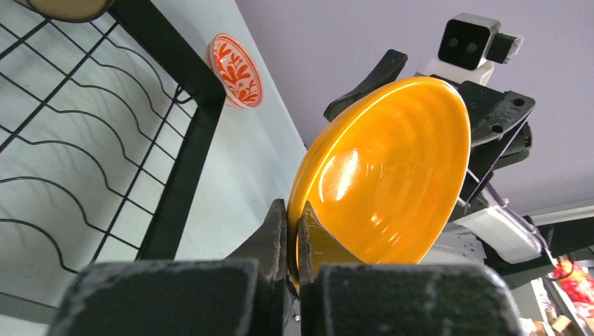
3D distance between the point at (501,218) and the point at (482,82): 0.230 m
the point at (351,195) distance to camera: 0.180 m
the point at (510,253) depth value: 0.469 m
